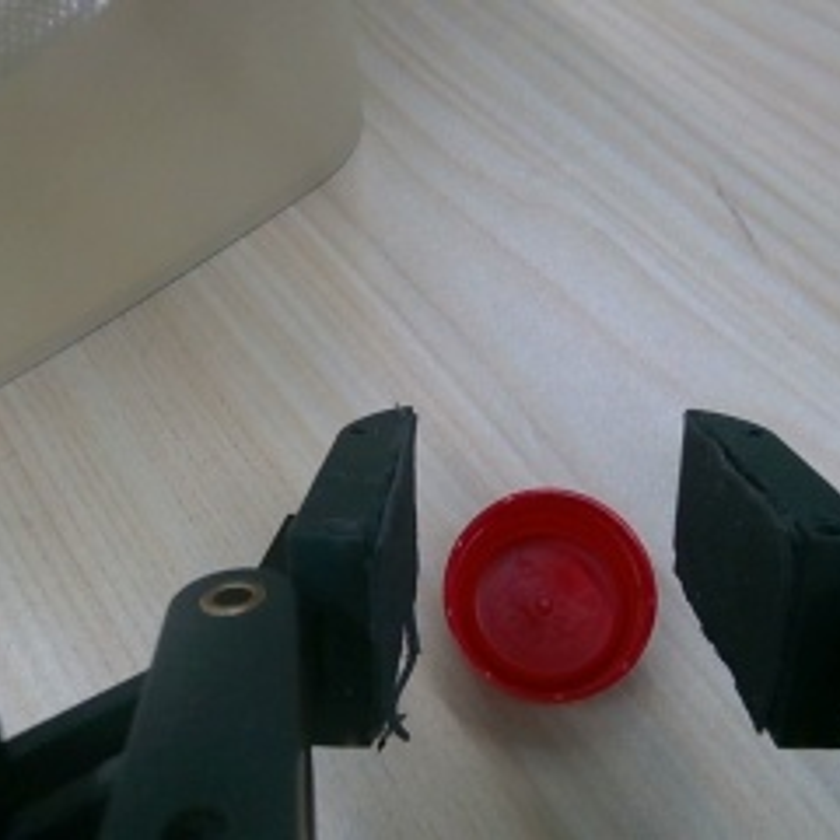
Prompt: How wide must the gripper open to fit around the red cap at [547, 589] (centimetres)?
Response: 3.3cm

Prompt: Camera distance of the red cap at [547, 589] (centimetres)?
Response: 12.4cm

